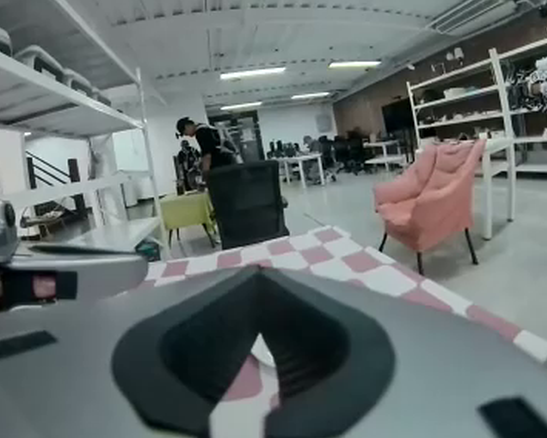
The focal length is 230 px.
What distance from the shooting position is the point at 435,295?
34.4 cm

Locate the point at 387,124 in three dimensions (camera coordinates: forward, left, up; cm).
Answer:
(478.0, -269.1, 208.9)

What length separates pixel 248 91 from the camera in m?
4.63

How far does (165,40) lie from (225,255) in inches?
133.67

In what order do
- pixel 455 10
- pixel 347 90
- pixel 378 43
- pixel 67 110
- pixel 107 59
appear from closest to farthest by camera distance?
pixel 67 110 < pixel 107 59 < pixel 455 10 < pixel 378 43 < pixel 347 90

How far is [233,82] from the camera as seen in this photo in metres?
4.31

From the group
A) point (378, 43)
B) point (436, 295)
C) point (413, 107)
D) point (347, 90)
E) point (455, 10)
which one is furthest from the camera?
point (347, 90)

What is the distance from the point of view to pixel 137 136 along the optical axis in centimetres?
456.8

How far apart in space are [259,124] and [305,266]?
4964mm

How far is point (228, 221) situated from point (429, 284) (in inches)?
55.08

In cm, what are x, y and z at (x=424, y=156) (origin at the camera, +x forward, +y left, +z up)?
(175.1, -130.4, 47.5)

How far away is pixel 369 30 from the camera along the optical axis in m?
2.99

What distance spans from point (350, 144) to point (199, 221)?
408.9 centimetres

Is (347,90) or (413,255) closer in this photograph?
(413,255)

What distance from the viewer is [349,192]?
13.790 ft

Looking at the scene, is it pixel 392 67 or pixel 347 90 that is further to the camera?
pixel 347 90

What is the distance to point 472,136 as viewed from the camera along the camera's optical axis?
3.28 meters

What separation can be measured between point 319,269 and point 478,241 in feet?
6.76

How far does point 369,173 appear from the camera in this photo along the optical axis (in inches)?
209.50

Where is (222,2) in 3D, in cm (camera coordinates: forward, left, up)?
(192.1, 61.1, 247.3)

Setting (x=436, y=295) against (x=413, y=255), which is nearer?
(x=436, y=295)

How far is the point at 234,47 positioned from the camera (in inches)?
120.54

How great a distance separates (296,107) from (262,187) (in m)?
4.27
